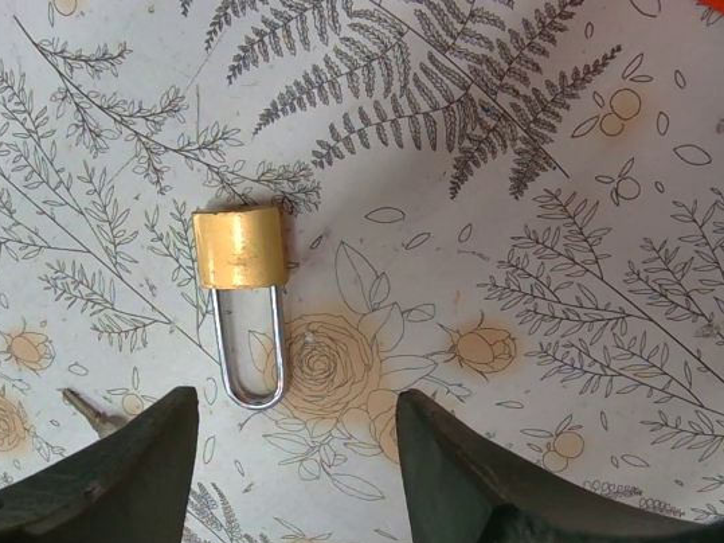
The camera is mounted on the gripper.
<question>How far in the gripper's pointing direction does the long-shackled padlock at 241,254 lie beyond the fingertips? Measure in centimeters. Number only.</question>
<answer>5.8</answer>
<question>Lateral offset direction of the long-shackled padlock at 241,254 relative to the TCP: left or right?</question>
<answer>left</answer>
